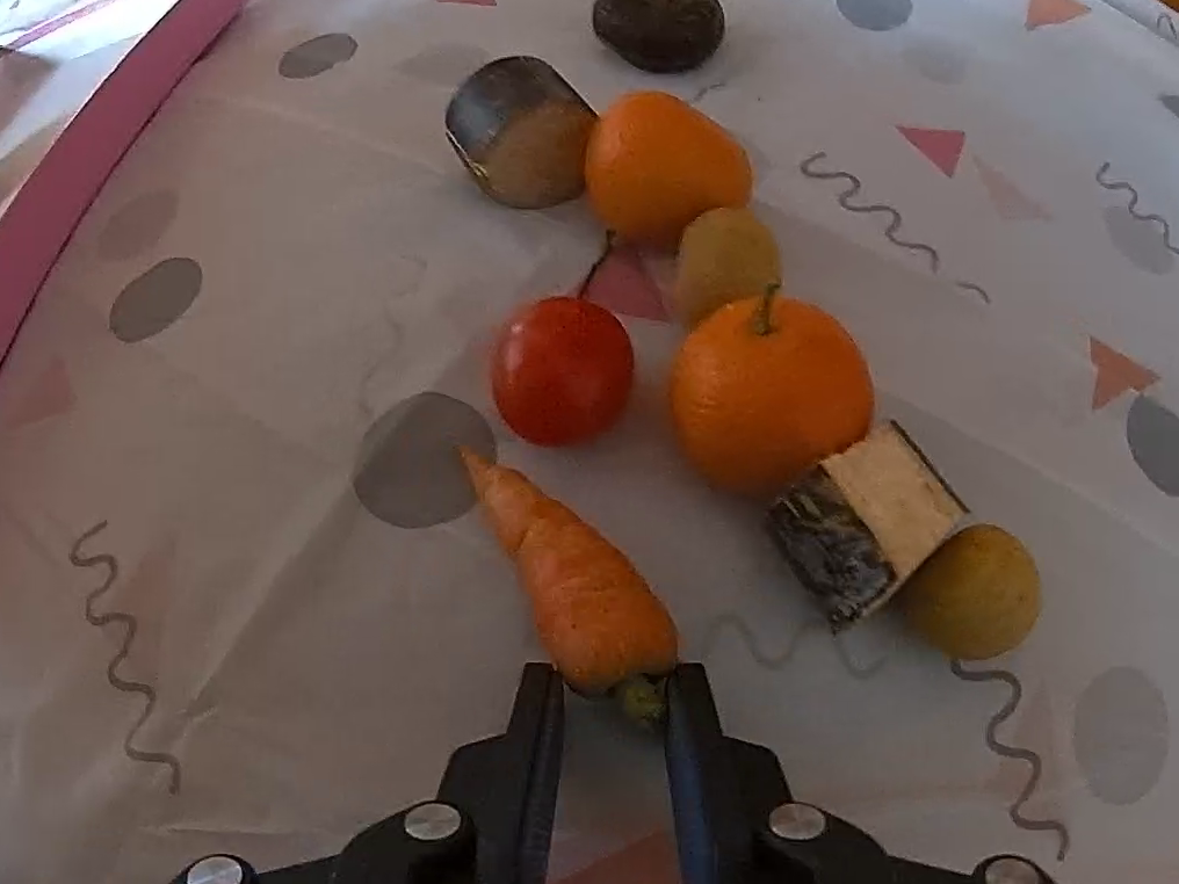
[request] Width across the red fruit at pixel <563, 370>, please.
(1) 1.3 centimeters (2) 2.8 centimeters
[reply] (2)
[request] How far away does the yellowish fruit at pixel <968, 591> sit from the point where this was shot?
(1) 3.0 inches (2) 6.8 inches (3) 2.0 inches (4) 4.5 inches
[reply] (4)
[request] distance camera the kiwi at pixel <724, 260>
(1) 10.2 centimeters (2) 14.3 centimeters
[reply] (2)
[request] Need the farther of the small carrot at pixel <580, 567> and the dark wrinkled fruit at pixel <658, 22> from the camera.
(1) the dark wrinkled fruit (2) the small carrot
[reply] (1)
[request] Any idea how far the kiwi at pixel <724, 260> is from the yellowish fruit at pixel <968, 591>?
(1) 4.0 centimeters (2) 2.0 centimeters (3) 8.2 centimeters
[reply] (3)
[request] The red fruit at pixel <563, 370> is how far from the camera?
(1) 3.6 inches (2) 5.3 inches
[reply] (2)
